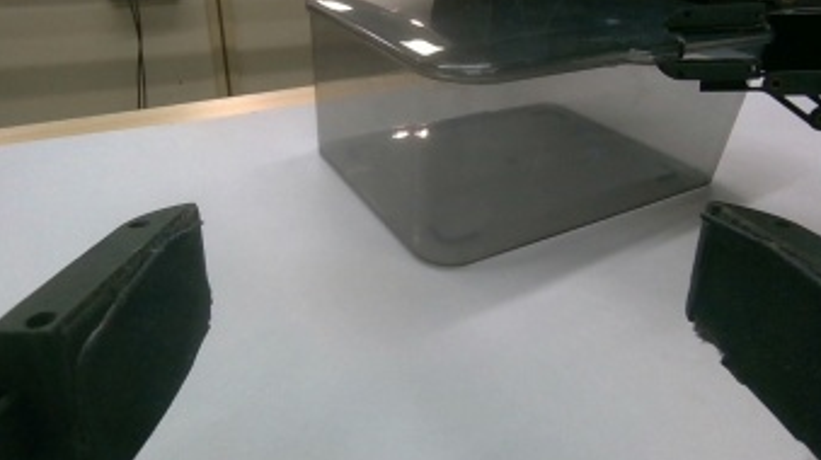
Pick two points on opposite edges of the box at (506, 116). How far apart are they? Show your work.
Real size ~ 25.6 cm
Edge pixels: (318, 131), (740, 99)
Size in the image = sqrt((740 - 318)**2 + (131 - 99)**2) = 423 px
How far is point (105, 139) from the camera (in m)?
0.370
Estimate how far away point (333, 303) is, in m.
0.235
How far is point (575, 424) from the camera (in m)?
0.186
